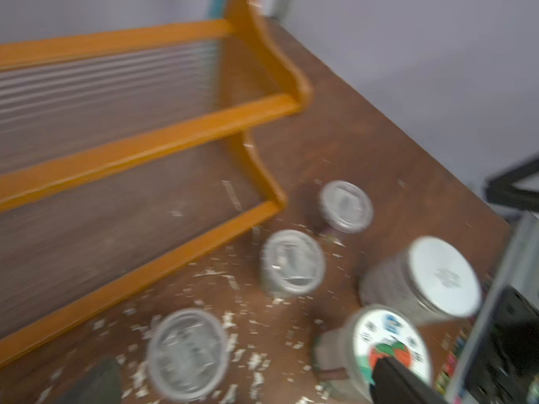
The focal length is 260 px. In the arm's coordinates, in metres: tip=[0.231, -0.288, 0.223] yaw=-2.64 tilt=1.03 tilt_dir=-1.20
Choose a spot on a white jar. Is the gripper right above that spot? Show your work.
White jar: at (423, 282)
Spot straight below the gripper: (204, 383)
Gap right in the image ≈ 0.219 m
Gap up in the image ≈ 0.087 m
Image right, in the arm's axes = (cos(yaw), sin(yaw)) = (cos(-2.64), sin(-2.64)) = (-0.877, -0.481)
Image up, in the arm's axes = (-sin(yaw), cos(yaw)) = (0.481, -0.877)
Move = gap right * image right + gap up * image up = 0.219 * (-0.877, -0.481) + 0.087 * (0.481, -0.877) = (-0.150, -0.182) m
New position = tip + move = (0.231, -0.288) + (-0.150, -0.182) = (0.081, -0.470) m
Length of the move = sqrt((-0.150)^2 + (-0.182)^2) = 0.236 m
Lined up (within 0.02 m)? 0.236 >= 0.02, so no
